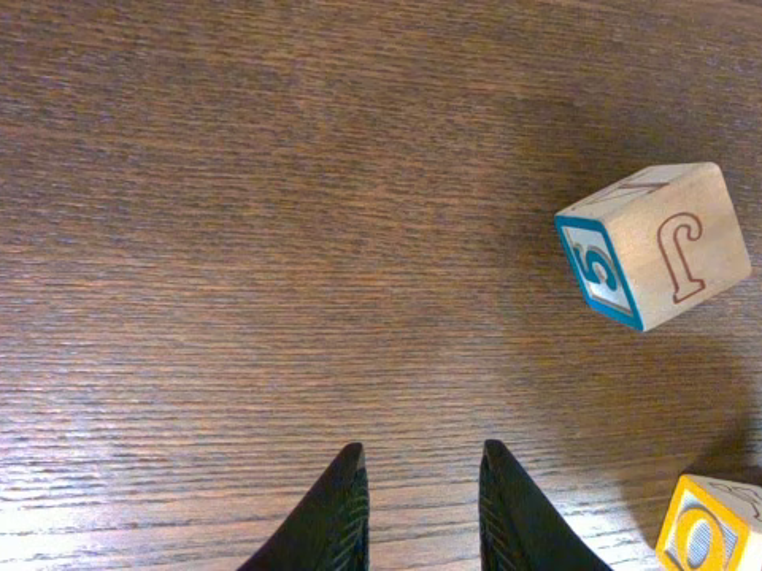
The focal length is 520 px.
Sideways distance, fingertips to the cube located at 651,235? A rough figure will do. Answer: Something like 51mm right.
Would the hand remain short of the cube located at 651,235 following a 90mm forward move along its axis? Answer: no
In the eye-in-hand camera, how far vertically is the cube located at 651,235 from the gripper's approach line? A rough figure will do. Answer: Nudge it 31mm up.
